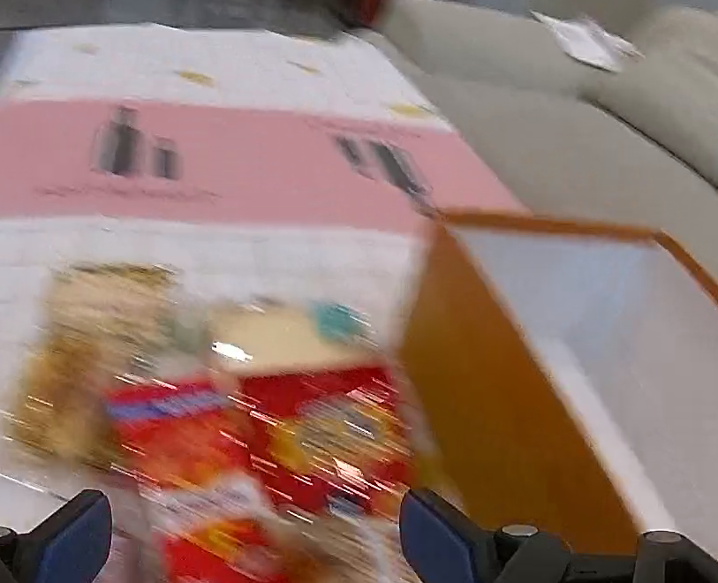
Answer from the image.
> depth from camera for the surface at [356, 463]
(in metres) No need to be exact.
Approximately 0.32 metres
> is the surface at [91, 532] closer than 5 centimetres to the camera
No
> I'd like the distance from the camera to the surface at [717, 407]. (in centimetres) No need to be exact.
Approximately 42 centimetres
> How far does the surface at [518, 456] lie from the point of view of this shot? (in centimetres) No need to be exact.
Approximately 31 centimetres
